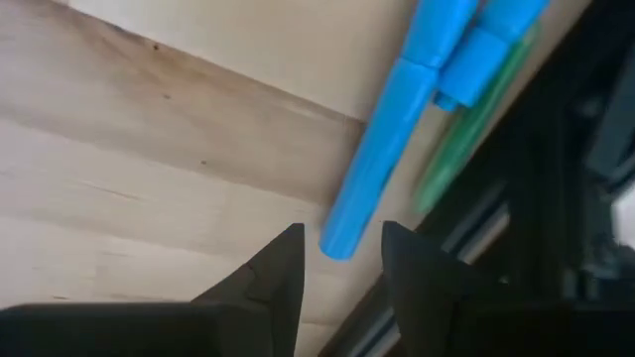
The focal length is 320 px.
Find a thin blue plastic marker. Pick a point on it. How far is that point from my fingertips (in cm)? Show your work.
Where the fingertips would meet: pixel (345, 236), depth ≈ 10.9 cm
Thin blue plastic marker: pixel (442, 16), depth ≈ 9.9 cm
Ahead = object depth − fingertip depth = 9.9 − 10.9 = -1.0 cm
Right of the fingertips ≈ 2.9 cm
Down from the fingertips ≈ -7.0 cm
Total distance = √(ahead² + right² + down²) = √((-1.0)² + 2.9² + (-7.0)²) = 7.6 cm
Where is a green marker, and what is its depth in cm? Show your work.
Pixel: (472, 118)
Edges: (419, 211), (514, 44)
Span in the image = √((514 − 419)² + (211 − 44)²) = 192 px
Actual span ≈ 8.4 cm
Depth = focal length × actual span / span in the image = 320 × 8.4 / 192 = 14.0 cm
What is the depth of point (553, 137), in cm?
12.4
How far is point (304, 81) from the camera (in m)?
0.123
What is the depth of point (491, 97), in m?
0.127
